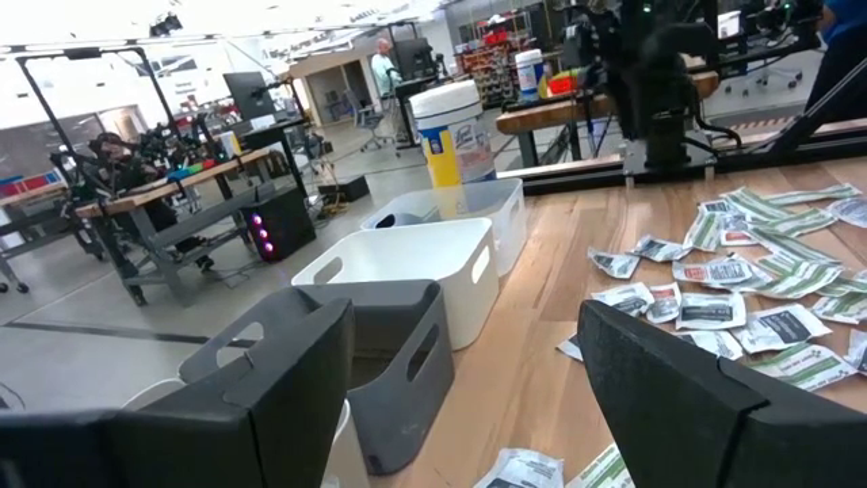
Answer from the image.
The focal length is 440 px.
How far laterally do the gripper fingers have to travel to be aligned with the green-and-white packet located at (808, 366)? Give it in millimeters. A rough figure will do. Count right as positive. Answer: +240
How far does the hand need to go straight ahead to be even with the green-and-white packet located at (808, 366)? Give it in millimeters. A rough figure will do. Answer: 151
